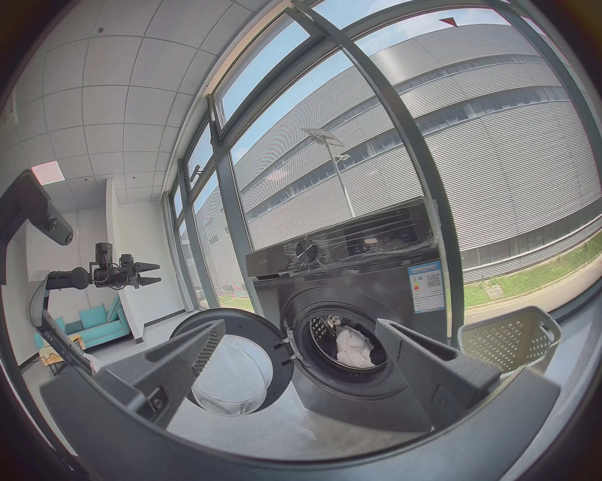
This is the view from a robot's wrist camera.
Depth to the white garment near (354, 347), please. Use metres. 0.584 m
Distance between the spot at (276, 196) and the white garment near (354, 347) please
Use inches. 43.9 in
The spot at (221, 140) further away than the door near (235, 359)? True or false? True
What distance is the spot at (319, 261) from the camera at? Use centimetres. 40.7 cm
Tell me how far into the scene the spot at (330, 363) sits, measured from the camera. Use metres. 0.528 m
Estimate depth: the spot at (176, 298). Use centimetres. 317.3 cm
